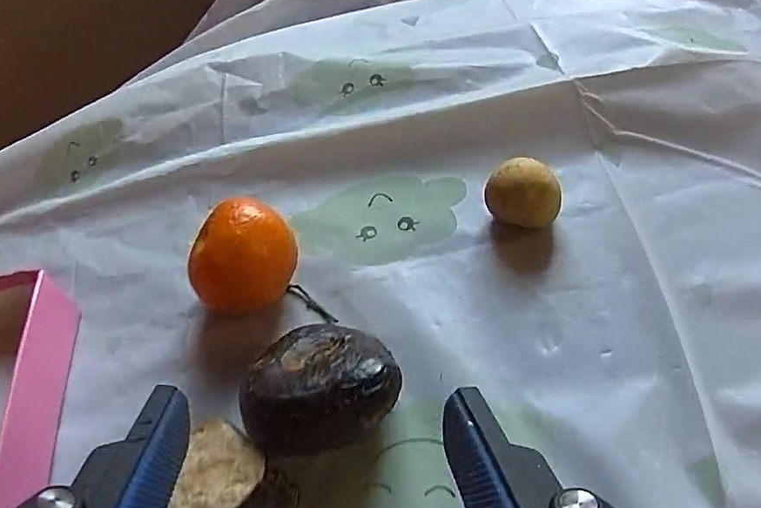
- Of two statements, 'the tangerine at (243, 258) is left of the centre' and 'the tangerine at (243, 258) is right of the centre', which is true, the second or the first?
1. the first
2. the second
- 1
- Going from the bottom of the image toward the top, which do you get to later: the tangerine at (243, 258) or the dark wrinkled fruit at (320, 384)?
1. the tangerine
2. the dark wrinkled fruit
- 1
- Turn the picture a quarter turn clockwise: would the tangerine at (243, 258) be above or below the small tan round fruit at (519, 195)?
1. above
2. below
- 1
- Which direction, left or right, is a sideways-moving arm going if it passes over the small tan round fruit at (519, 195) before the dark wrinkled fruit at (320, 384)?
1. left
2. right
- 1
